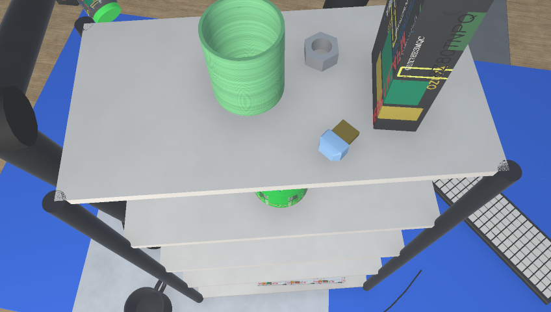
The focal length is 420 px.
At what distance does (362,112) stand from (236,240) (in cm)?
23.6

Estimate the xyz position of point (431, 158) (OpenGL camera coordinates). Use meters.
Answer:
(0.141, -0.002, -0.377)

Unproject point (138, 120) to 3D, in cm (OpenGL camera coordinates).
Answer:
(-13.1, 3.4, -39.9)

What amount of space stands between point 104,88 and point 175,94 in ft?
0.235

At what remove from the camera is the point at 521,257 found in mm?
1013

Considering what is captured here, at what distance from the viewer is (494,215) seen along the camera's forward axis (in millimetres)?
1061

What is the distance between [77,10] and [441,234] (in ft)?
8.545

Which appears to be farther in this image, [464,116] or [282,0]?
[282,0]

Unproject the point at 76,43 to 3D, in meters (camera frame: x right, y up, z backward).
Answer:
(-0.636, 0.360, -1.339)

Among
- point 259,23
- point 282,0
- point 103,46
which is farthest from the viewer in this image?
point 282,0

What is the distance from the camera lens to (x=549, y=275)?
99.3 cm

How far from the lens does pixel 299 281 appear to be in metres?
0.980

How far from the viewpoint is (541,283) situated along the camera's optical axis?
0.986 metres

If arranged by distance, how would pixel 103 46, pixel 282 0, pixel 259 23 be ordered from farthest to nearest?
pixel 282 0, pixel 103 46, pixel 259 23

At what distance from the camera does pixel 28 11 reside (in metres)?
0.542

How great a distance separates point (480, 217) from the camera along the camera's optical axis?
105.7 centimetres

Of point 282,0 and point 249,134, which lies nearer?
point 249,134

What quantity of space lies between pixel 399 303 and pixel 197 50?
810mm

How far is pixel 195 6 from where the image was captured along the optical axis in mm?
2505

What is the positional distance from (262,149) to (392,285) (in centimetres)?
75.7

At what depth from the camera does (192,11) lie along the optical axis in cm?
249.0

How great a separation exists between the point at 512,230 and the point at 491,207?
7.2 centimetres
